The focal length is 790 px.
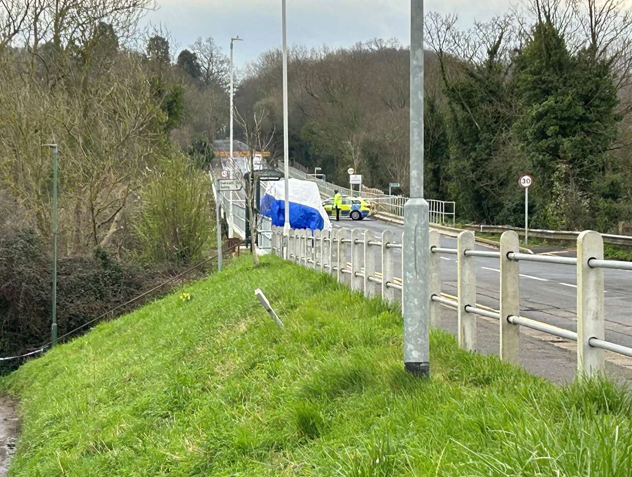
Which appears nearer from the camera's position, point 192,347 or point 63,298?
point 192,347

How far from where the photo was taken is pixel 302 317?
1152cm

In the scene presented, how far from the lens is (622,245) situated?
95.8ft

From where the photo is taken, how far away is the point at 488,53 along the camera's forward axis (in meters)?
51.1

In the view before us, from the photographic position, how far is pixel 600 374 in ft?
17.3

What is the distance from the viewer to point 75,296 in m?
38.2

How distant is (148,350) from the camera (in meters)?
17.8

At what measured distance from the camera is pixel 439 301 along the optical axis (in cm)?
907

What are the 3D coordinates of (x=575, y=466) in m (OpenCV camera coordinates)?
(1.20, 1.05, 3.68)

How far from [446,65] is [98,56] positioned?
84.7 ft

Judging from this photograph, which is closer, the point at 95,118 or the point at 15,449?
the point at 15,449

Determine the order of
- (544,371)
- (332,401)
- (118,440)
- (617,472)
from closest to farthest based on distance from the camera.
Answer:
(617,472) → (332,401) → (544,371) → (118,440)

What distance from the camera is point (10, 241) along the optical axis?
115 ft

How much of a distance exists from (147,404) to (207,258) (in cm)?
2864

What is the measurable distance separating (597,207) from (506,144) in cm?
1429

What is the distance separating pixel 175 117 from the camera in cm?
5934

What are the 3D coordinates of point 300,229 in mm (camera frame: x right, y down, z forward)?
(-461, -257, 23588)

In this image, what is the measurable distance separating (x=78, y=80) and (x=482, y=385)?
3767 centimetres

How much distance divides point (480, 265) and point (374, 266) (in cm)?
1030

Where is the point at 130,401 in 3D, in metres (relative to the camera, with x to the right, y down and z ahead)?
(-3.05, 2.67, 13.02)

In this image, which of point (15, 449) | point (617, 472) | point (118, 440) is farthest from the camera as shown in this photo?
point (15, 449)

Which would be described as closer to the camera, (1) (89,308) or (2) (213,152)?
(1) (89,308)

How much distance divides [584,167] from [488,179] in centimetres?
1377
